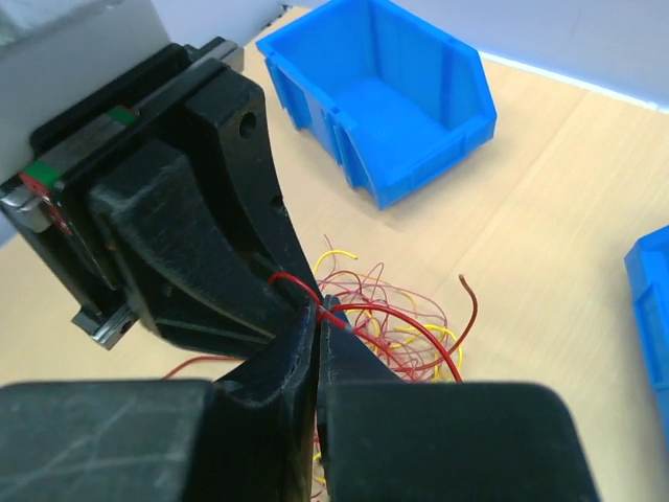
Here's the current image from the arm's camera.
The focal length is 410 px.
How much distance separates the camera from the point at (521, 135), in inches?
Roughly 18.6 in.
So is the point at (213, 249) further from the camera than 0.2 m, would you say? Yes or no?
no
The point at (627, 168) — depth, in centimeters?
42.0 cm or so.
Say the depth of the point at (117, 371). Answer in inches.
Around 16.4 in.
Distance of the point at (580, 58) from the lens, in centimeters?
It's about 47.9 cm away.
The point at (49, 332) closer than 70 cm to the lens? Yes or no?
yes
